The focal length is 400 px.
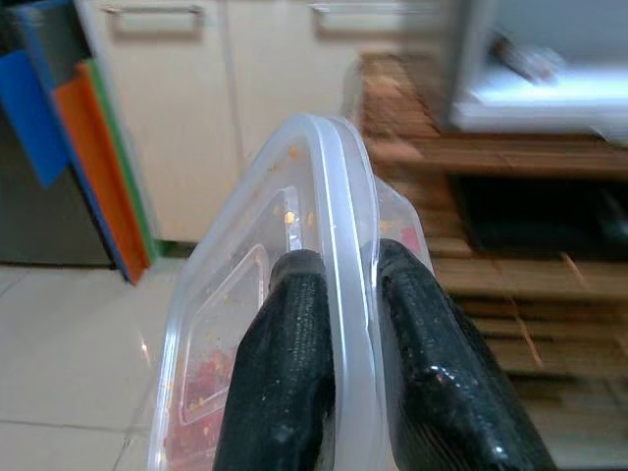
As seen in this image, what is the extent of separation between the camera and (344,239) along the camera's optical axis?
8.6 cm

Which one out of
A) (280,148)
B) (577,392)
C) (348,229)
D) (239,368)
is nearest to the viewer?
(239,368)

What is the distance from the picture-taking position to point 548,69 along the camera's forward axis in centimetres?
49.7

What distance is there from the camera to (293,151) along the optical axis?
14.2cm

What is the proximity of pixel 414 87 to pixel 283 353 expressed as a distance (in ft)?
1.94

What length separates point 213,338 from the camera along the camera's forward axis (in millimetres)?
209

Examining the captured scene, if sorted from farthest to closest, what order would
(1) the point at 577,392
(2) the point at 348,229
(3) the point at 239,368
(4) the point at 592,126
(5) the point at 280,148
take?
(1) the point at 577,392 > (4) the point at 592,126 > (5) the point at 280,148 > (2) the point at 348,229 > (3) the point at 239,368

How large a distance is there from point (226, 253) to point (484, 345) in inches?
6.29

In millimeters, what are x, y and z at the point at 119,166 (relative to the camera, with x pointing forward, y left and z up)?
(1019, 500, 164)

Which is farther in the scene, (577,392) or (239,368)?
(577,392)

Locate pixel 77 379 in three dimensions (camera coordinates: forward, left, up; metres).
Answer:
(0.919, 0.551, -0.350)

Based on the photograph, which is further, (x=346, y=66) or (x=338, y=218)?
(x=346, y=66)

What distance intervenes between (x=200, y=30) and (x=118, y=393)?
824 mm

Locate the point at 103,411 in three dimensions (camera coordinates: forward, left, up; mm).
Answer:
(866, 460, -401)

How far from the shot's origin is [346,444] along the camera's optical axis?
70 mm

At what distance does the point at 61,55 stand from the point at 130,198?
1.212 feet

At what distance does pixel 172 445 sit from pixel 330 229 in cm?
17.0

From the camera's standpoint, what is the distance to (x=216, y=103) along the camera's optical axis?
930 millimetres

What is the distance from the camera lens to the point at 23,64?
83.0 cm

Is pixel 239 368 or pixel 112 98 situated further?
pixel 112 98

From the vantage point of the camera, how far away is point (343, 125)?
12.5 centimetres

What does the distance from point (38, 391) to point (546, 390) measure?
112.9cm

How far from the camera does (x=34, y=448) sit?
818 mm
